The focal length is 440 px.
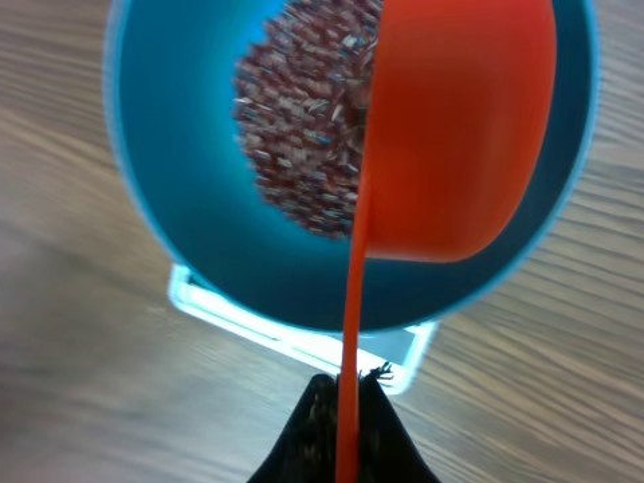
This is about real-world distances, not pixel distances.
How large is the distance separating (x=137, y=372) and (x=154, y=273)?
0.244ft

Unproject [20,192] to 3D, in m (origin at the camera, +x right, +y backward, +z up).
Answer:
(-0.201, -0.305, 0.033)

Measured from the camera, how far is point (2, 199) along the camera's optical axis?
0.309 m

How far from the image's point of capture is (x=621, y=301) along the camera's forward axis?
8.94 inches

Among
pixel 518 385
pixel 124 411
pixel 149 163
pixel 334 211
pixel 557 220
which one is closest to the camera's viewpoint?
pixel 149 163

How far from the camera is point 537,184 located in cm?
14.2

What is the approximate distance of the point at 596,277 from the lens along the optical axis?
0.749 ft

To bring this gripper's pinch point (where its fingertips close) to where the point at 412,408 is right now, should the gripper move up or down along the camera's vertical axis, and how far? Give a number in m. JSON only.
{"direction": "down", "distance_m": 0.069}

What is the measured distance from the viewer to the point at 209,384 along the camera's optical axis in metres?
0.298

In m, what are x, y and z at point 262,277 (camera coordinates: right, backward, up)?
(-0.024, -0.184, -0.015)

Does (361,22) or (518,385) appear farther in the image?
(518,385)

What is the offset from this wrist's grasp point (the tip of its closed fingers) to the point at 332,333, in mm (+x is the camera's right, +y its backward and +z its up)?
(-3, -63, 1)

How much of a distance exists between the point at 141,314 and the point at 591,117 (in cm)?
28.1

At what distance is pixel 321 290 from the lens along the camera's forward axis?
18.5 centimetres

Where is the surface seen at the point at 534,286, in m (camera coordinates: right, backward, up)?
(0.120, -0.237, -0.025)

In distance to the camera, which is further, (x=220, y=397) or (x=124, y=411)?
(x=124, y=411)

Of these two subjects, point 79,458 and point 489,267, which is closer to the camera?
point 489,267

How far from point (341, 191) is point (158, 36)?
96mm

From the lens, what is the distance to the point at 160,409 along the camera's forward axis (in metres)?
0.311

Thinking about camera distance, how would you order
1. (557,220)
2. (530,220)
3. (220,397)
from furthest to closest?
(220,397) → (557,220) → (530,220)

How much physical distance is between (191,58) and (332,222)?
93mm

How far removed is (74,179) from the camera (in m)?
0.294

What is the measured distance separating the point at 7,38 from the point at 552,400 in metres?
0.402

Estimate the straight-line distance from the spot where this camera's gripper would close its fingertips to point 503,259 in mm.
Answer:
78

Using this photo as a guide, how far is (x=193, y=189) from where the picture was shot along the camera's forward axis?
18.9 centimetres

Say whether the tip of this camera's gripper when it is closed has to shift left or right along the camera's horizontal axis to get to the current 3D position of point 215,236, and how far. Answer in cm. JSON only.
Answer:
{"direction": "left", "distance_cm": 5.1}

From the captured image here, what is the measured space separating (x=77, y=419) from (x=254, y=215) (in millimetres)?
239
